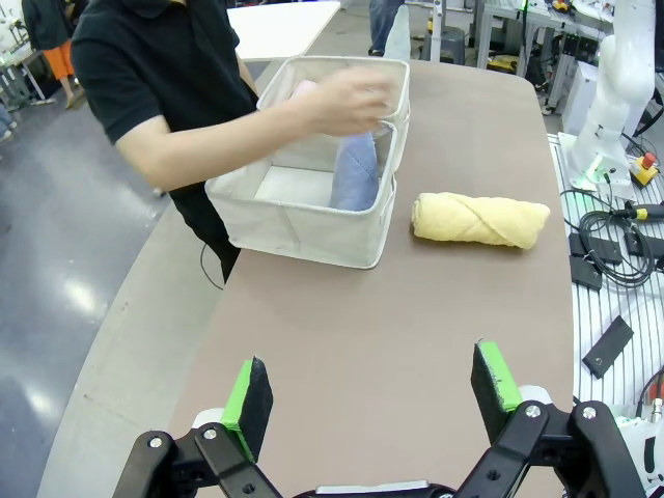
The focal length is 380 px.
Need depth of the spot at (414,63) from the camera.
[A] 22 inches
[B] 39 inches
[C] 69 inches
[B] 39 inches

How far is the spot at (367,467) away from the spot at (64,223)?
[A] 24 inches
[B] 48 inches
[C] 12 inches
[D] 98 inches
[D] 98 inches

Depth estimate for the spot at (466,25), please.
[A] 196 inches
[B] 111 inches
[B] 111 inches

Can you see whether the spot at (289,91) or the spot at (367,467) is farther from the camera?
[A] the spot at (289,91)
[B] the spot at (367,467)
[A] the spot at (289,91)

